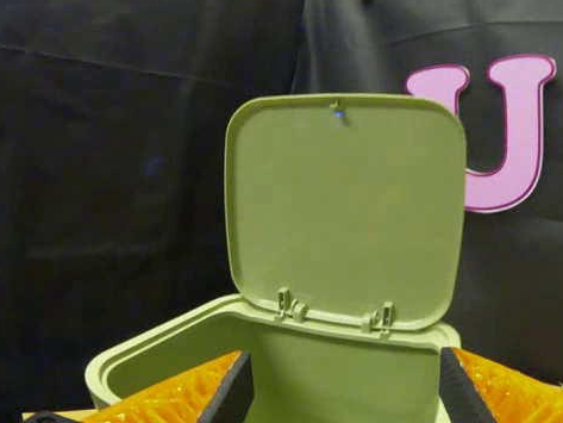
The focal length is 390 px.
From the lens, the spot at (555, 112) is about 51 cm away.
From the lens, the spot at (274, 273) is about 33 cm away.
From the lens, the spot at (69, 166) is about 74 cm away.
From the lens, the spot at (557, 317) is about 51 cm away.
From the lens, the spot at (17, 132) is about 65 cm away.
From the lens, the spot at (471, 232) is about 65 cm away.
